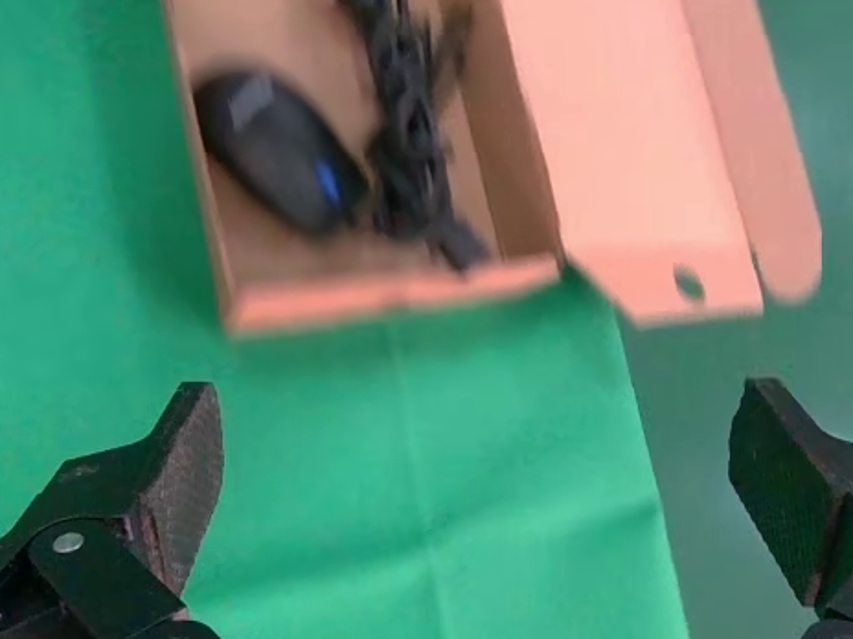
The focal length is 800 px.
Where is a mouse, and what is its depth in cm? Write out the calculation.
Location: (271, 138)
Opposite edges: (205, 79), (354, 215)
Apparent size = sqrt((354 - 205)^2 + (215 - 79)^2) = 202 px
Real size: about 10.3 cm
Depth = focal length * real size / apparent size = 800 * 10.3 / 202 = 40.8 cm
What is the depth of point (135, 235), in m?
0.401
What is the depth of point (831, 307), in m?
0.595
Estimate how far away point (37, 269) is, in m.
0.380
